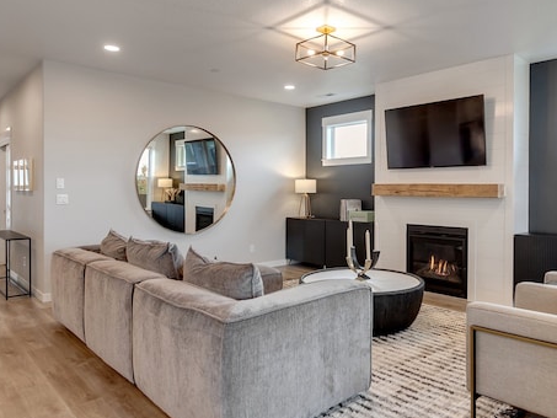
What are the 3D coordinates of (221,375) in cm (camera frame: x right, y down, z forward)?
(-24, 71, 191)

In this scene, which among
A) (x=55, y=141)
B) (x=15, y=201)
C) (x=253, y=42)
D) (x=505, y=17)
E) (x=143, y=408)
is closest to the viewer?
(x=143, y=408)

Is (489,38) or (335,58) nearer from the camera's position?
(489,38)

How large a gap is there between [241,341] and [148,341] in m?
0.78

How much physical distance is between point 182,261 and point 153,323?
693 millimetres

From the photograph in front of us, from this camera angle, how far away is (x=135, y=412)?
2565mm

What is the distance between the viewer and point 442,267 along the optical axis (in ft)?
16.6

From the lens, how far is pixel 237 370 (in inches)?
76.4

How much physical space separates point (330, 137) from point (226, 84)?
2.01 meters

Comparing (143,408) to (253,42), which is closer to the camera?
(143,408)

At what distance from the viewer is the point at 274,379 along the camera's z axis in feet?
6.83

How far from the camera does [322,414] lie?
7.89 ft

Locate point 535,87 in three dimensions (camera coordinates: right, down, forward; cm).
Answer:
(282, -133, 453)

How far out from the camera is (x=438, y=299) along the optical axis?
4869mm

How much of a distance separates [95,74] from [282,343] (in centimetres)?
434

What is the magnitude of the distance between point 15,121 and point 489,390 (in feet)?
21.4

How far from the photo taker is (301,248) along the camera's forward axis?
6.96 metres

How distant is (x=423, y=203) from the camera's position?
5.21m

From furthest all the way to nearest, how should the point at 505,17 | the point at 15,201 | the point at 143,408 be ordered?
the point at 15,201
the point at 505,17
the point at 143,408

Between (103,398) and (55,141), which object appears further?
(55,141)

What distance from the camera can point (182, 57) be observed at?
15.4 feet

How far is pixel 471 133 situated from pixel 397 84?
123 centimetres

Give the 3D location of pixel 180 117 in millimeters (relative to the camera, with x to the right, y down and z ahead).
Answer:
(-1287, -1218, 5937)
